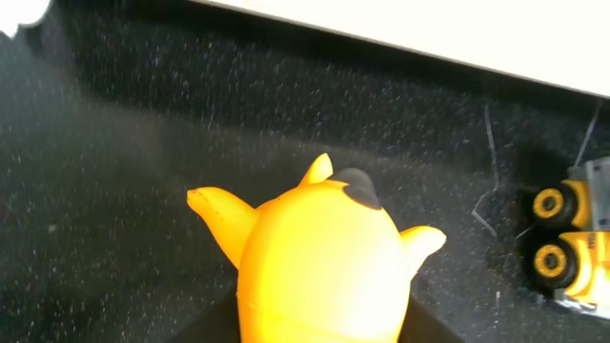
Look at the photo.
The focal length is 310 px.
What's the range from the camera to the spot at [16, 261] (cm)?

approx. 18.6 centimetres

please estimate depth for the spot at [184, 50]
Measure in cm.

approx. 24.6 centimetres

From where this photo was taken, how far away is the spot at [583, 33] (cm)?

approx. 17.5 centimetres

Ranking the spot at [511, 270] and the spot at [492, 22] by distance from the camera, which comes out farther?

the spot at [511, 270]

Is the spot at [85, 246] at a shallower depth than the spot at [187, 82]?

yes

